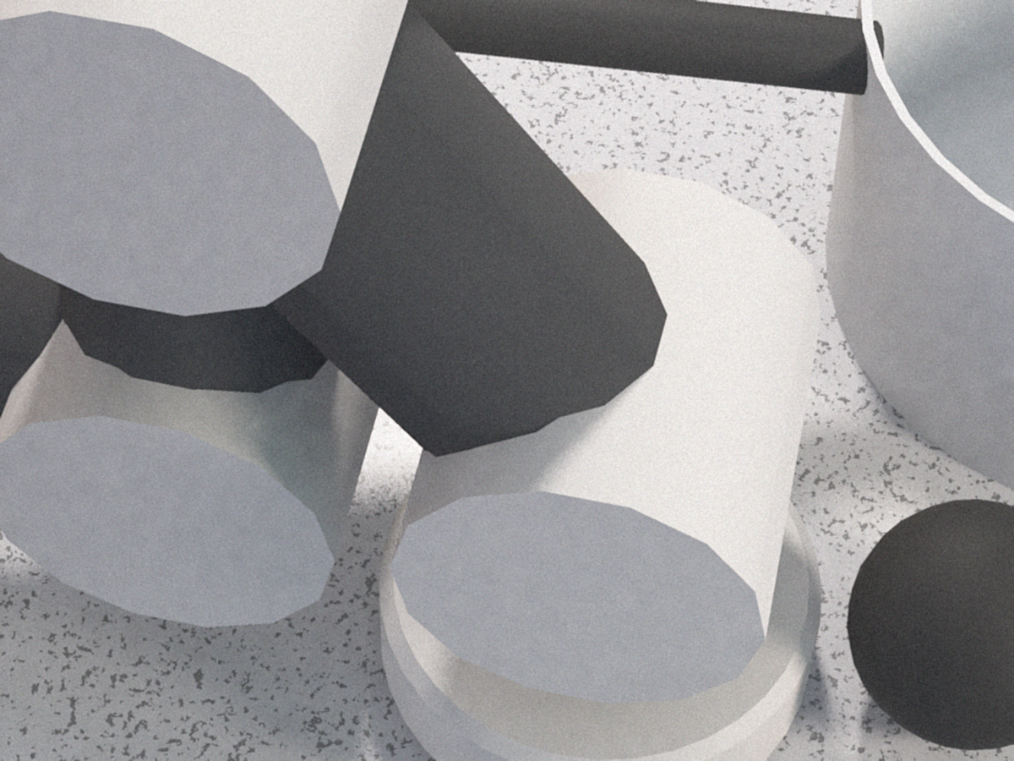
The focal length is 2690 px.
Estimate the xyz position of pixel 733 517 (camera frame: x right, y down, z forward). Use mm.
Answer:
(54, 33, 646)

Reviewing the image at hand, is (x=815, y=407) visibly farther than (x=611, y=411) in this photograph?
Yes

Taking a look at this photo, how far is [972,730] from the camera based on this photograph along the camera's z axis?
2.370 ft

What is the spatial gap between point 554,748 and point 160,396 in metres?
0.15

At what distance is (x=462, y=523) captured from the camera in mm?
649

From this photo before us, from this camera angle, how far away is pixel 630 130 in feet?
2.94

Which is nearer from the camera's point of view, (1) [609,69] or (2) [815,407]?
(2) [815,407]

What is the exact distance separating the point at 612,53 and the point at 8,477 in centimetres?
20.6

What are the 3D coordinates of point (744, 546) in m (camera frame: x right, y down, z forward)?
(0.057, 0.040, 0.647)

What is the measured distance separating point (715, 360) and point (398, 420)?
0.262ft

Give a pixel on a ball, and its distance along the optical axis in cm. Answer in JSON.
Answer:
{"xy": [940, 624], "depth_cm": 71.2}

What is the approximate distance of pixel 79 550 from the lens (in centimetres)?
71.5

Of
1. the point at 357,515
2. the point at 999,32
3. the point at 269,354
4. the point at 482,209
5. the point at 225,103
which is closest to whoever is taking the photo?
the point at 225,103

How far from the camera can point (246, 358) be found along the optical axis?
0.66m

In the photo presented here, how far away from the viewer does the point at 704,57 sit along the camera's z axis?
0.76m

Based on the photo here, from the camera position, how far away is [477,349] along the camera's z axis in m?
0.63

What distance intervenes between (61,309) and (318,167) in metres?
0.16

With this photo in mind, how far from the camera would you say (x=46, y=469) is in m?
0.69
